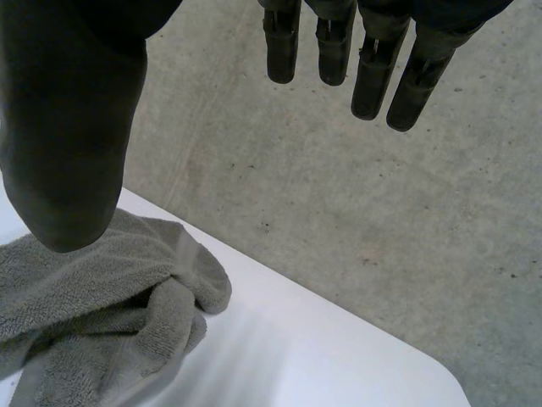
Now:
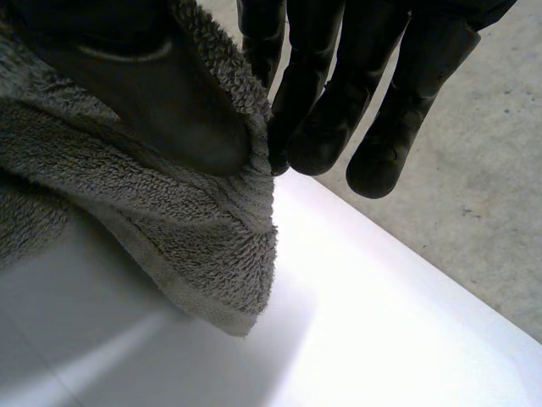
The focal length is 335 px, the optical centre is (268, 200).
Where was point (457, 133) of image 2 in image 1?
[346, 196]
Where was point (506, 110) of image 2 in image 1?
[380, 175]
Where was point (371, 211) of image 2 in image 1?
[287, 270]
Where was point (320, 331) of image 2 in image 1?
out of view
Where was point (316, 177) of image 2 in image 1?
[233, 246]
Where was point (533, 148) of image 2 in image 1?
[405, 204]
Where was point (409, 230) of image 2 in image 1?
[322, 282]
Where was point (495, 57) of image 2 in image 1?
[364, 132]
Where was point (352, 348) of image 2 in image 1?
out of view
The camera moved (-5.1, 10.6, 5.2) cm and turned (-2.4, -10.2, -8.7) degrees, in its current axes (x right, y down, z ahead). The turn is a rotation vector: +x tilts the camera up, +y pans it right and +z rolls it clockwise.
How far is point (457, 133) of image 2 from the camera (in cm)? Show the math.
Same point in image 1: (346, 196)
Lens distortion: small
Without the rotation = (346, 196) rotated by (2.4, 10.2, 8.7) degrees = (413, 199)
Shift in y = 199 − 133 = 66 px
Pixels from centre = 199 − 200 = -1 px
Depth = (focal length × move down − pixels from centre × move ahead) ÷ shift = (335 × 10.6 − (-1) × 5.2) ÷ 66 = (3551 − (-5.2)) ÷ 66 = 3556.2 ÷ 66 = 53.9 cm
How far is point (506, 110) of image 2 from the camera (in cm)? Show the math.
Same point in image 1: (380, 175)
Lens distortion: small
Without the rotation = (380, 175) rotated by (2.4, 10.2, 8.7) degrees = (456, 182)
Shift in y = 182 − 110 = 72 px
Pixels from centre = 182 − 200 = -18 px
Depth = (focal length × move down − pixels from centre × move ahead) ÷ shift = (335 × 10.6 − (-18) × 5.2) ÷ 72 = (3551 − (-93.6)) ÷ 72 = 3644.6 ÷ 72 = 50.6 cm
